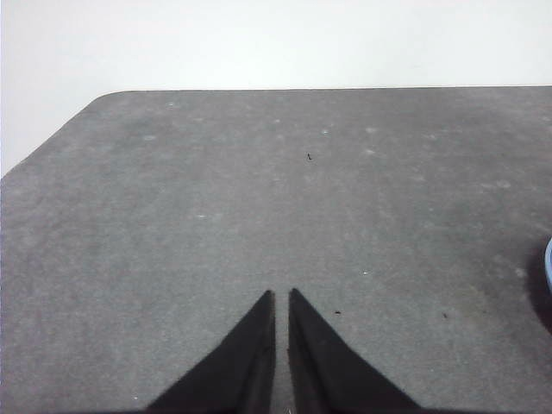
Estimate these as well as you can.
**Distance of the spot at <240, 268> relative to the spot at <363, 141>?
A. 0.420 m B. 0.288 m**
B

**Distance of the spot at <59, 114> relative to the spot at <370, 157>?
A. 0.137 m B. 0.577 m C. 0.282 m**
B

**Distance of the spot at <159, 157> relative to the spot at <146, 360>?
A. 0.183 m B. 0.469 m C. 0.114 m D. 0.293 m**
D

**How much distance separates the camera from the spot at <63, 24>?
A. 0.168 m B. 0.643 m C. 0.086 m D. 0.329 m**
B

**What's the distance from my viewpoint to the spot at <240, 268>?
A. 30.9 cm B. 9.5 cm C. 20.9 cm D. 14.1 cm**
A

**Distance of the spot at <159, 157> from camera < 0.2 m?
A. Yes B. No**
B

